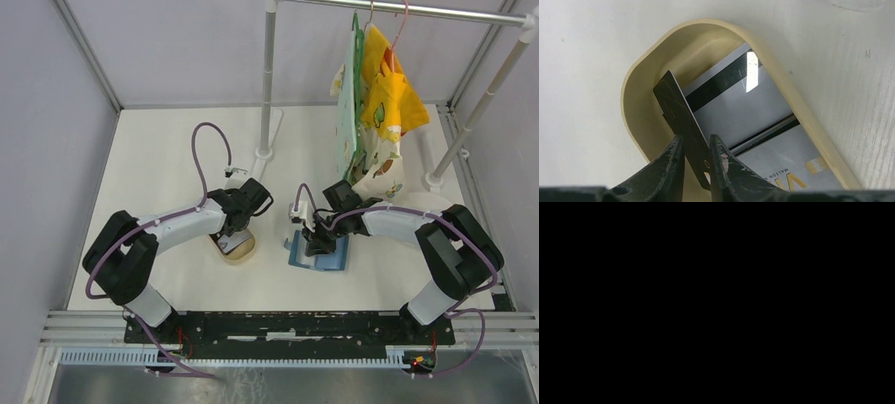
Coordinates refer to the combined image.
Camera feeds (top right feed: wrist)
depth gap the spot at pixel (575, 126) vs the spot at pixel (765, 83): 8.5 cm.
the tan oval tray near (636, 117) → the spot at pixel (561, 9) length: 13.3 cm.
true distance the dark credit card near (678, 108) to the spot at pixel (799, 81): 8.2 cm.
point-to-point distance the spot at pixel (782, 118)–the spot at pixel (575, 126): 20.3 cm.
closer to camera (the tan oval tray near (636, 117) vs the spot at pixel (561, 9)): The tan oval tray near (636, 117).
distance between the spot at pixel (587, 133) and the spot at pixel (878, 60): 24.5 cm.
